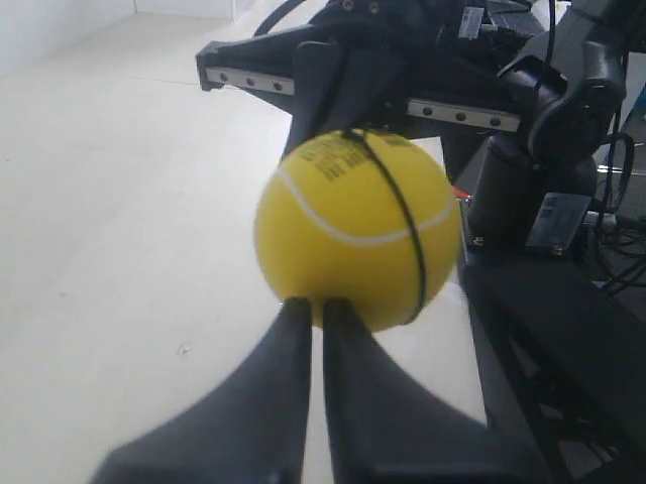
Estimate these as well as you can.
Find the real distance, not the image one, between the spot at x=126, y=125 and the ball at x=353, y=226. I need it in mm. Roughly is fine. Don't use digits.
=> six hundred forty-four millimetres
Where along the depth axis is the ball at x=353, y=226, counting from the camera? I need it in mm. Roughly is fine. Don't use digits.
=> one hundred twenty-eight millimetres
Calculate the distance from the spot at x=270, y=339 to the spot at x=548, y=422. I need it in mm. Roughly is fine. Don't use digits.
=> four hundred sixty-six millimetres
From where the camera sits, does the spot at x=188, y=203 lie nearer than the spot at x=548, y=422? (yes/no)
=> no
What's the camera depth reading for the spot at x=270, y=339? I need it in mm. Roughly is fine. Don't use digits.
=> ninety-three millimetres
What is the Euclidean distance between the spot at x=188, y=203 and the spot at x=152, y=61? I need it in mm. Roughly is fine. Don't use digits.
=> four hundred eighty-two millimetres
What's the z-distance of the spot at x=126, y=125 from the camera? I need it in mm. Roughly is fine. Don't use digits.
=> six hundred ninety-four millimetres
